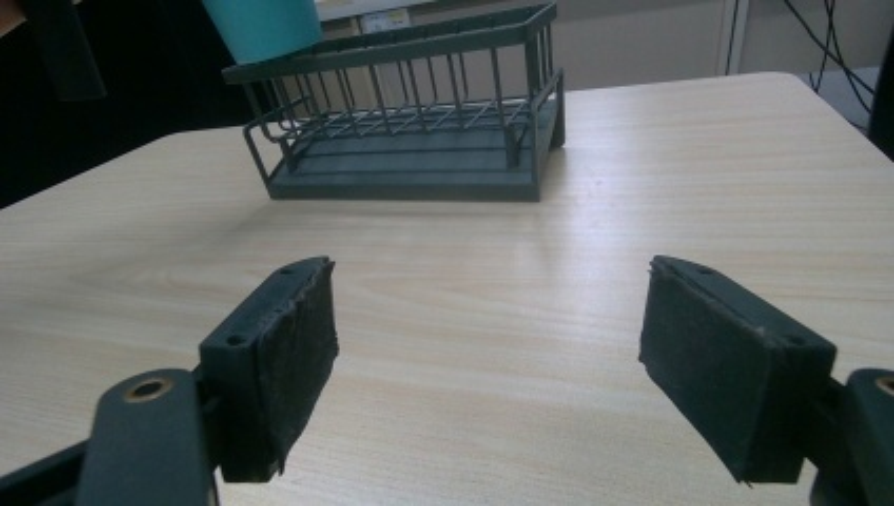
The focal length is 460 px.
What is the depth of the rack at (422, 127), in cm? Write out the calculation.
Actual span ≈ 12.9 cm
Edges: (388, 32), (417, 198)
Span in pixels = √((417 - 388)² + (198 - 32)²) = 169 px
Distance from the camera = focal length × actual span / span in pixels = 460 × 12.9 / 169 = 35.1 cm
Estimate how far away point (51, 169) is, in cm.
84.6
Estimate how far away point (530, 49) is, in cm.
26.0
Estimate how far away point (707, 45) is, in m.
1.386
